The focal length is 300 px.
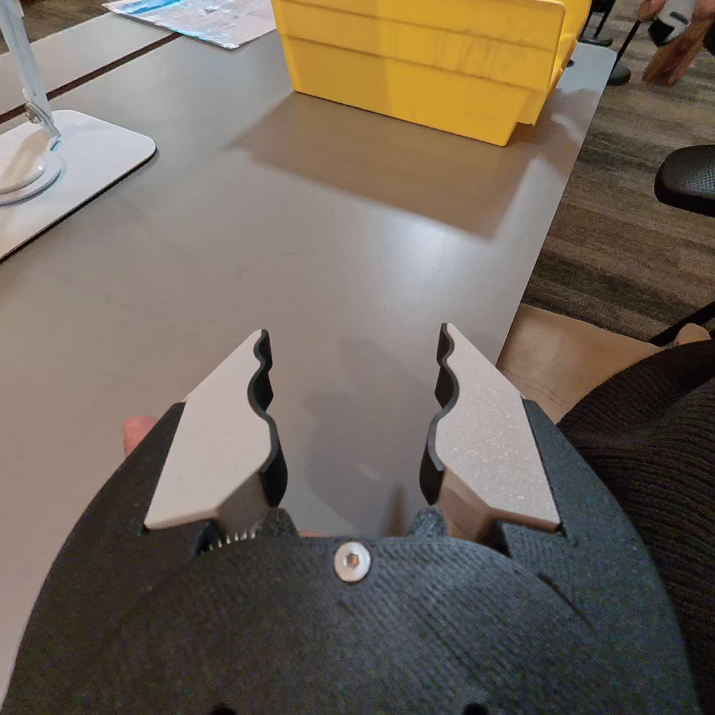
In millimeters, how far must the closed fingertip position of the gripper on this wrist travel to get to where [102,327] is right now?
192

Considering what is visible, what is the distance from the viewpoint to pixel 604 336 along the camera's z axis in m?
0.309

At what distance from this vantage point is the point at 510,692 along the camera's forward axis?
38 mm

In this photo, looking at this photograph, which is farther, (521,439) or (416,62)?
(416,62)

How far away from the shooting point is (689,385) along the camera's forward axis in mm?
224

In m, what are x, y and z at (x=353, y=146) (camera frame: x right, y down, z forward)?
(-0.004, -0.223, 0.317)

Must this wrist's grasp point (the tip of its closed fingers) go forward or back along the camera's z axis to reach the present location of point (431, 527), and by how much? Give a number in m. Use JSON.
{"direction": "back", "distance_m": 0.095}

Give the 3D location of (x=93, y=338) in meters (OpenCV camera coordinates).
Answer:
(-0.184, -0.013, 0.210)

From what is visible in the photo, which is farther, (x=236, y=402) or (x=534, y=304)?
(x=534, y=304)

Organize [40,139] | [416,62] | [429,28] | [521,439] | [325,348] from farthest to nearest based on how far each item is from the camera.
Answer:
[40,139] > [416,62] > [429,28] > [325,348] > [521,439]

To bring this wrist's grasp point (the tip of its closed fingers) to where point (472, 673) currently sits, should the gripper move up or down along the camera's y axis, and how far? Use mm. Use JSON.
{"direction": "down", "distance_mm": 56}

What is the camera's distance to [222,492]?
0.064 m

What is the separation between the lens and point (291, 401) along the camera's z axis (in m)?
0.188

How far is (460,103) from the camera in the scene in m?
0.296

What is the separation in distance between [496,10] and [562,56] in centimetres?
12.5

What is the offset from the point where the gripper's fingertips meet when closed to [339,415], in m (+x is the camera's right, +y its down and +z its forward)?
(-0.011, 0.050, 0.032)

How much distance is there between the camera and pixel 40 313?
0.721 feet

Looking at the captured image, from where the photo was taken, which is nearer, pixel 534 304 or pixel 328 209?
pixel 328 209

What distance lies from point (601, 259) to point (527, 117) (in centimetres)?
125.4

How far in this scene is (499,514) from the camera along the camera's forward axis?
0.061 metres

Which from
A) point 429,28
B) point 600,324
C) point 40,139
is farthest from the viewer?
point 600,324

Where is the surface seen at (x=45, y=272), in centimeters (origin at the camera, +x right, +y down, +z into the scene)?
(-24.8, -6.7, 23.8)

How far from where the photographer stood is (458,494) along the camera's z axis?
0.220ft

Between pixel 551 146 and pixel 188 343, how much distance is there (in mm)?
399

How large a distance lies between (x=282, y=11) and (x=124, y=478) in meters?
0.446

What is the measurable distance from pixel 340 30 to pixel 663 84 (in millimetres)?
2827

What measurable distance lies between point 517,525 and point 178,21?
76.3cm
